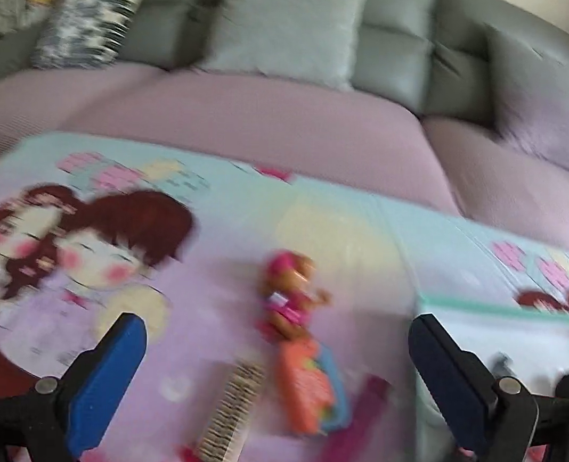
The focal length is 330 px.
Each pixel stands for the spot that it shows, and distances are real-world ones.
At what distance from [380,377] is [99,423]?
0.698 ft

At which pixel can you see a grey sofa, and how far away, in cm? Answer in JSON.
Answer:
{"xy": [398, 46], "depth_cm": 83.0}

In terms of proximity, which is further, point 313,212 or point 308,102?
point 308,102

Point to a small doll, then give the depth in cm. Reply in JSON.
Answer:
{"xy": [289, 290], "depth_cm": 25.4}

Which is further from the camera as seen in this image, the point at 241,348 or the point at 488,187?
the point at 488,187

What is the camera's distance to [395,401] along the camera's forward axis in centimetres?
21.3

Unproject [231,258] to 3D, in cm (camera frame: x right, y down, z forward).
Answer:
(-4.9, 2.5, 29.9)

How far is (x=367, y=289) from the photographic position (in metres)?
0.29

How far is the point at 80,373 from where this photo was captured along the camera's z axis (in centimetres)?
6.9

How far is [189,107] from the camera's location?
1.922 feet

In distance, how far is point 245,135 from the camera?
520 mm

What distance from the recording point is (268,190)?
1.283 feet

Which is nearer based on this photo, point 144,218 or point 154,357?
point 154,357

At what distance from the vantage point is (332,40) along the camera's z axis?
29.40 inches

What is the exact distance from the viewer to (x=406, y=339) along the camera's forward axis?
0.26 meters

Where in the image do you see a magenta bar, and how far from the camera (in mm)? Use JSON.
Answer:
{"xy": [353, 423], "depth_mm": 195}

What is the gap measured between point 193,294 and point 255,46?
0.71 meters

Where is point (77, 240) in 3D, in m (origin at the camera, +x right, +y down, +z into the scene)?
(-0.208, 0.010, 0.283)

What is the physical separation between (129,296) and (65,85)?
2.578 ft

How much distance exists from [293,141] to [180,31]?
0.74m

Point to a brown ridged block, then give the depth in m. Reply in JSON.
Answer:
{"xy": [230, 413], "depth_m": 0.185}
